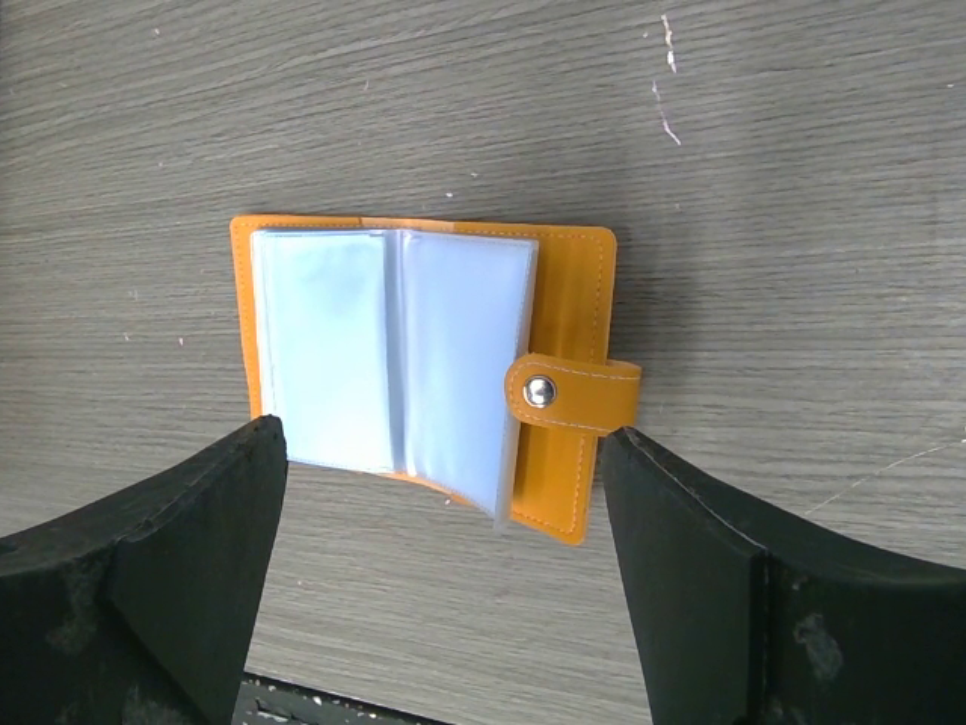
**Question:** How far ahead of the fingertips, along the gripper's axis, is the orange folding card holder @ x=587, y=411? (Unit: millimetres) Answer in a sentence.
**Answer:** The gripper's remaining advance to be level with the orange folding card holder is 30 millimetres.

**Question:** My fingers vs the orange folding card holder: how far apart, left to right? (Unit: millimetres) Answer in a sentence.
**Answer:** Measured left/right from the fingertips, the orange folding card holder sits 41 millimetres to the right.

